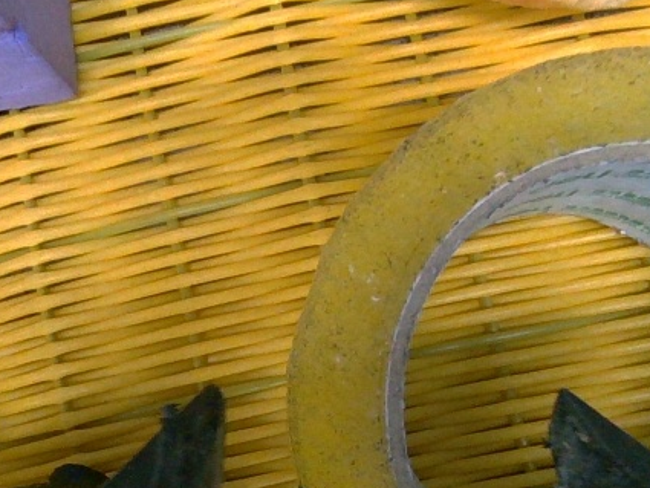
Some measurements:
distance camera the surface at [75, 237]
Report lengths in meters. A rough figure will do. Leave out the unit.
0.15

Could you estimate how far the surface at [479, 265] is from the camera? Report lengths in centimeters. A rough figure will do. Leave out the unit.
14

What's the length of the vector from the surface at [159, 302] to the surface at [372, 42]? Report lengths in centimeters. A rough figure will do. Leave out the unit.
8

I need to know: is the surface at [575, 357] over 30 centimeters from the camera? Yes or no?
No.

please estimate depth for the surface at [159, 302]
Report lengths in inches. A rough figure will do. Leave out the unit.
6

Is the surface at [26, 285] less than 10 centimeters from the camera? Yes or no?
No.

